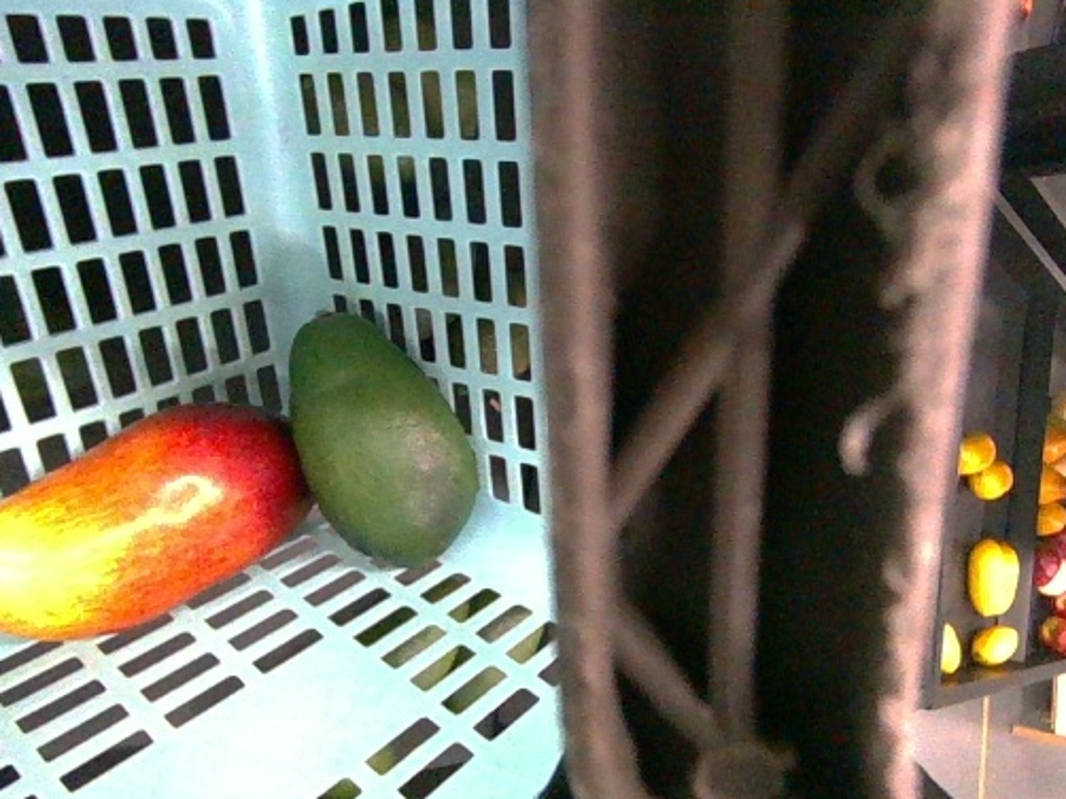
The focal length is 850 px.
The span of the avocado at x=383, y=436 along its longest direction is 92 millimeters.
The estimated width of the avocado at x=383, y=436 is 54 millimeters.
As the crow flies, the mango at x=122, y=521 to the basket at x=117, y=158 is 116 millimeters.
From the viewpoint of this photo, the mango at x=122, y=521 is 251 millimeters away.
